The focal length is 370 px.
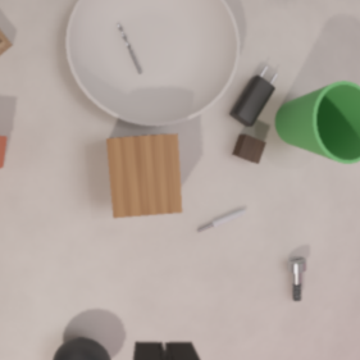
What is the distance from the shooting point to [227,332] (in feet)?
1.34

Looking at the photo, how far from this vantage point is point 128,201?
1.022 ft

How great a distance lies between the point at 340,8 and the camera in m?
0.38

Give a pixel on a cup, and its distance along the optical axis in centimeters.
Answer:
(336, 122), 35.0 centimeters

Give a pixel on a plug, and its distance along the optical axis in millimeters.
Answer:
(223, 219), 384 millimeters

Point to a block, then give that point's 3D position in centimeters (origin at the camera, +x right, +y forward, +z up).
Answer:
[145, 175], at (-2.9, 31.1, 0.4)

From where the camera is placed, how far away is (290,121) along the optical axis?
0.34 m

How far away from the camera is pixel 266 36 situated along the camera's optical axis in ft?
1.23

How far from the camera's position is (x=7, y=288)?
364mm

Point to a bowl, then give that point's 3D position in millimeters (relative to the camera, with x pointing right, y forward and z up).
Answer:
[162, 40], at (-15, 355, 139)
